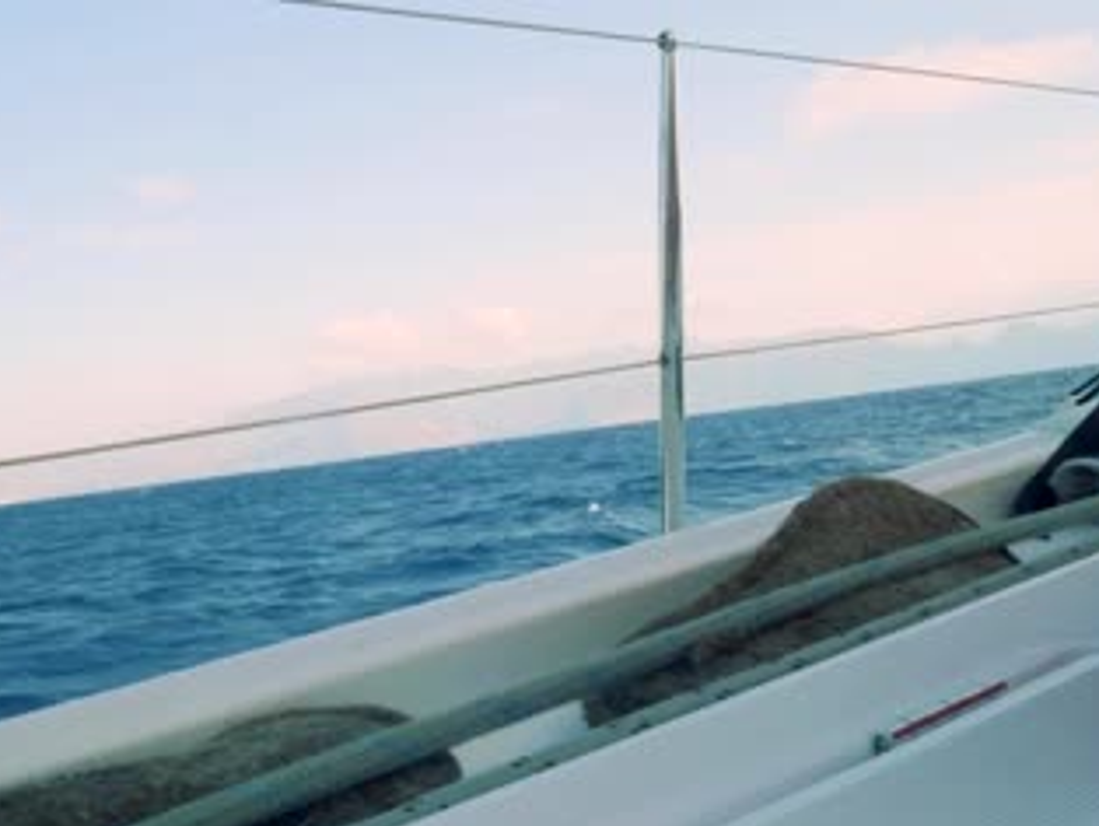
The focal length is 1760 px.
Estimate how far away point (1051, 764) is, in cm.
122.8
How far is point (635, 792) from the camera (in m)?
1.19
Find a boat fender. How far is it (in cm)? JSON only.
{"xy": [796, 561], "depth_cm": 161.1}
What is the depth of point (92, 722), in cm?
140.2
